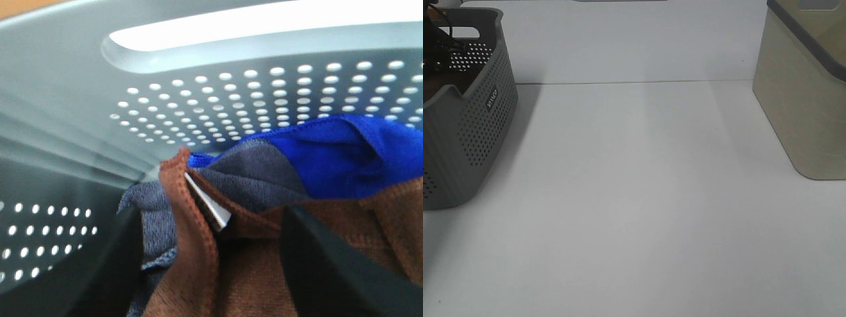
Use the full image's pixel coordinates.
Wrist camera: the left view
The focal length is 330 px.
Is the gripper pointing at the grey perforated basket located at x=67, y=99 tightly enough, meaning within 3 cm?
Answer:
No.
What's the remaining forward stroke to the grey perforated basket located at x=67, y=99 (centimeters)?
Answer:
4.0
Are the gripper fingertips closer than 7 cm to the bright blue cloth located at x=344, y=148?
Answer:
No.
